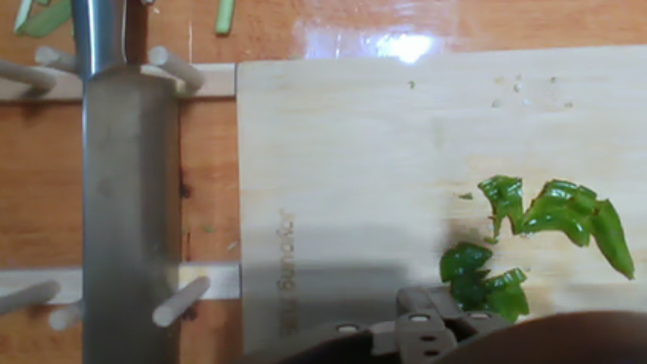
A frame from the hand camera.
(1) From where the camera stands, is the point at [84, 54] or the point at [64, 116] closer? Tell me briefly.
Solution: The point at [84, 54].
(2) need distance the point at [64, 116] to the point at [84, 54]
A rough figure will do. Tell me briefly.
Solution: Close to 11 centimeters.
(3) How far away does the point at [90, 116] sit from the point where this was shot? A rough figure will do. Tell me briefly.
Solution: Around 31 centimeters.
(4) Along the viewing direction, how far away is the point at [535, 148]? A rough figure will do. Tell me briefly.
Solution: Roughly 39 centimeters from the viewpoint.
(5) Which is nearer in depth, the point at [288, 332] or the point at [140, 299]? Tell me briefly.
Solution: Should be the point at [140, 299].
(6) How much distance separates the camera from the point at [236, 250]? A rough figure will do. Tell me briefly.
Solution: Estimated at 41 centimeters.
